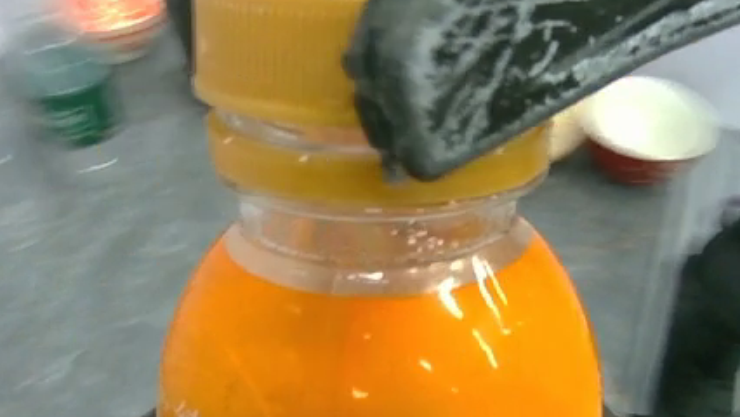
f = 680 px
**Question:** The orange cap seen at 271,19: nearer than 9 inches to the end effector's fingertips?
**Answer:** yep

